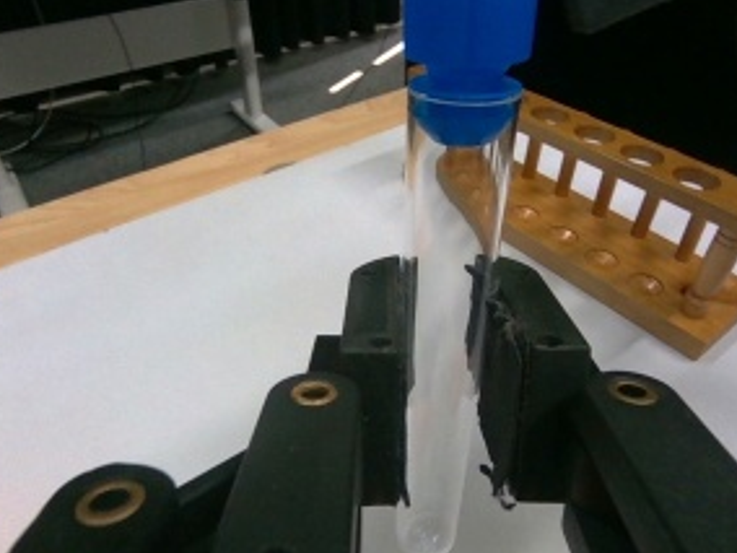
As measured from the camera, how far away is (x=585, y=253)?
0.34m

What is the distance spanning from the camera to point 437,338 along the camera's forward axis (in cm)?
8.0

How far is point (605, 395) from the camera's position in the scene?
0.07 metres

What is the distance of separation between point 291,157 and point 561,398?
1.505ft

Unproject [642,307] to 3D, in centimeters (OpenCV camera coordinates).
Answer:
(15.2, 1.7, 30.7)

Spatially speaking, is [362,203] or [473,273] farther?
[362,203]

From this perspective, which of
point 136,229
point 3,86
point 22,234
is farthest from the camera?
point 3,86

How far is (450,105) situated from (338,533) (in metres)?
0.04

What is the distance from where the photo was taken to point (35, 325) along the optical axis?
319 mm

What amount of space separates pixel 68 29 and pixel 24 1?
0.890ft

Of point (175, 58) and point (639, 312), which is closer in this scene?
point (639, 312)

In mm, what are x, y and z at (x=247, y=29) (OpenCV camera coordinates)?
(-356, -731, 1693)

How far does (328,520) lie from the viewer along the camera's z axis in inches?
2.04

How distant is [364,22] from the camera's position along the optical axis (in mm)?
2495

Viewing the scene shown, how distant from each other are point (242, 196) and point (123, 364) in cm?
16.4

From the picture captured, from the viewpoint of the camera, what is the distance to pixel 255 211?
40.4 cm

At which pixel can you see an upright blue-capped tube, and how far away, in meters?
(458, 273), 0.074 meters

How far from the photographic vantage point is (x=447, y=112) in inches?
2.46
